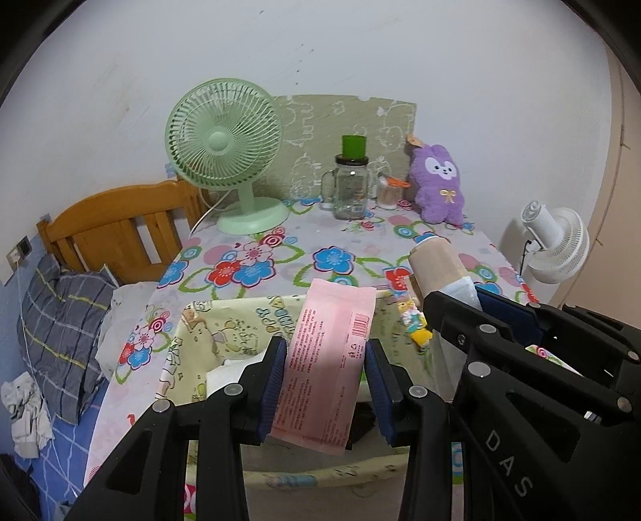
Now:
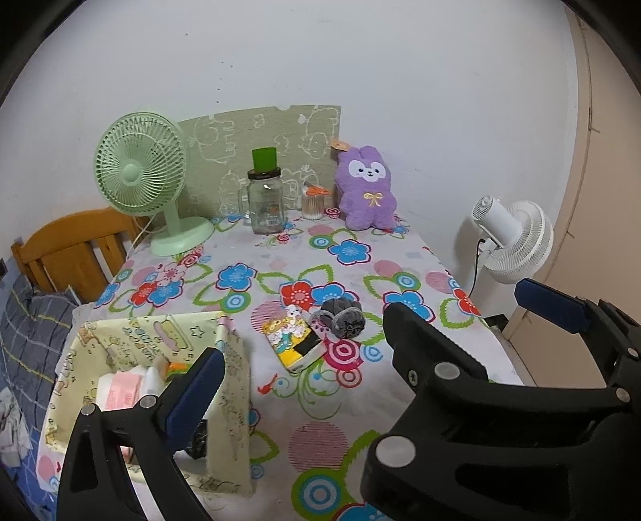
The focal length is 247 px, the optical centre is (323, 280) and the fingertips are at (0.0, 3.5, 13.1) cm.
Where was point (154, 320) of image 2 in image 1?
[306, 298]
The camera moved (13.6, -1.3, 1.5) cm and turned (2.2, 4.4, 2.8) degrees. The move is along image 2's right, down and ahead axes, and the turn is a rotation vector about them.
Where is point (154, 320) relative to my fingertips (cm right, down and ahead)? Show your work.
Match in image 1: (306, 298)
Lens distortion: too large to triangulate
Estimated depth ≈ 19.8 cm
Right of the camera ≈ -16.5 cm
Down from the camera ≈ 3.9 cm
Offset = (right, down, depth) - fingertips = (-16.5, 3.9, 19.8) - (0.0, 3.5, 13.1) = (-16.5, 0.4, 6.7) cm
If I closed now, would that point be between the fingertips? no
